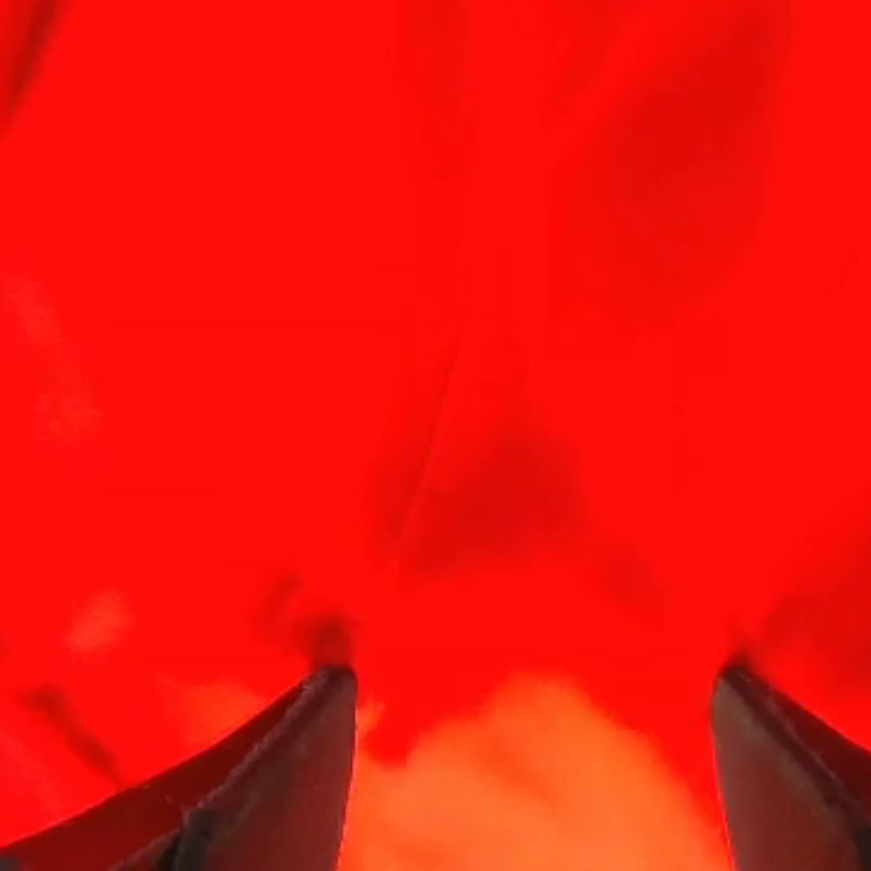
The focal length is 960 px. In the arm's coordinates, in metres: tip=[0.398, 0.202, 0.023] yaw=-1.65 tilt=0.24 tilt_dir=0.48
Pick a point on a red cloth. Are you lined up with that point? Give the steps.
Red cloth: pixel (529, 346)
Going straight down, the gripper lands at: (534, 670)
Gap right in the picture ≈ 0.000 m
Gap up in the picture ≈ 0.056 m
Picture right, in the arm's axes = (cos(yaw), sin(yaw)) = (cos(-1.65), sin(-1.65)) = (-0.079, -0.997)
Picture up, in the arm's axes = (-sin(yaw), cos(yaw)) = (0.997, -0.079)
Move = gap right · picture right + gap up · picture up = 0.000 · (-0.079, -0.997) + 0.056 · (0.997, -0.079) = (0.056, -0.004) m
Target = tip + move = (0.398, 0.202) + (0.056, -0.004) = (0.454, 0.198) m
Length of the move = √(0.056² + (-0.004)²) = 0.056 m
Lined up (within 0.02 m)? 0.056 ≥ 0.02, so no
